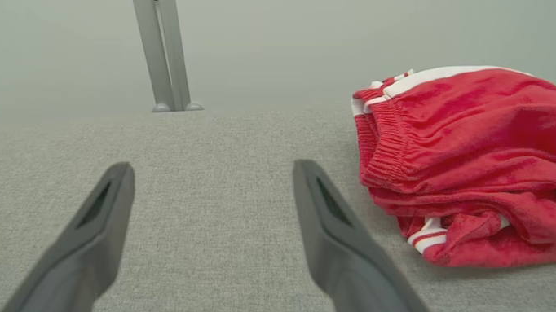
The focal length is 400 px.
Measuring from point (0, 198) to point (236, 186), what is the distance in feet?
0.722

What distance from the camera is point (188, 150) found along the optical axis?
40.0 centimetres

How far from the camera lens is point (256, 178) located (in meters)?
0.355

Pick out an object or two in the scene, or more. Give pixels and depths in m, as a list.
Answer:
- garment [508, 164]: 0.274 m

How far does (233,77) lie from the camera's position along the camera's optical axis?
763mm

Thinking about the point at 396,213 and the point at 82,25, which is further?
the point at 82,25

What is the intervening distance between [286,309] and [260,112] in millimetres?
266

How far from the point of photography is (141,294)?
0.255 metres

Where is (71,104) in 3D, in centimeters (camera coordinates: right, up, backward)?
(-43.7, 10.8, -78.8)

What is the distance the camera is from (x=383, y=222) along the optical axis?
313 millimetres

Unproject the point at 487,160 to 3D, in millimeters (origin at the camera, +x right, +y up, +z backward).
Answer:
(126, -3, -276)

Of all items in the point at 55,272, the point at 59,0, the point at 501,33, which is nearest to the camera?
the point at 55,272

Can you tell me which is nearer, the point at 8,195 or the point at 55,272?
the point at 55,272

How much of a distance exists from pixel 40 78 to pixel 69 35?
12.4cm

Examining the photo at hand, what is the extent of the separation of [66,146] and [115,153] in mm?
69

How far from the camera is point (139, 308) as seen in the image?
247mm

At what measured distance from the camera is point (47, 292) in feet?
0.208

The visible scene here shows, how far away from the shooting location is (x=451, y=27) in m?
0.728
